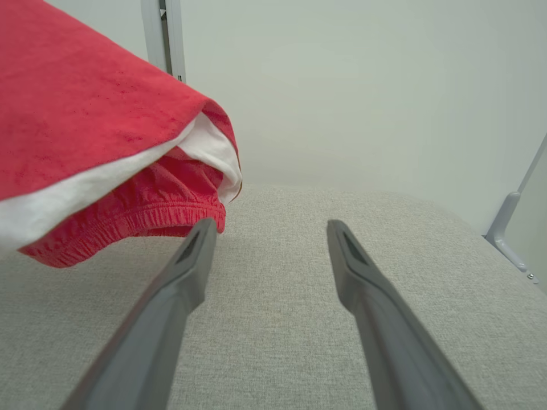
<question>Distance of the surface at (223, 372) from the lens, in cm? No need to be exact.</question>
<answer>20cm</answer>
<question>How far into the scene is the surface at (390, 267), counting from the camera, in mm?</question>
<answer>307mm</answer>
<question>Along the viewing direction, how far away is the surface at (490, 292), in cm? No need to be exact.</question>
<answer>29cm</answer>
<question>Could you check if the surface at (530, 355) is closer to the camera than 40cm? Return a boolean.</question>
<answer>true</answer>
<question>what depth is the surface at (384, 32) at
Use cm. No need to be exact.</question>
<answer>63cm</answer>
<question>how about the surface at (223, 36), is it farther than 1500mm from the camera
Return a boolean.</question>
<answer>false</answer>
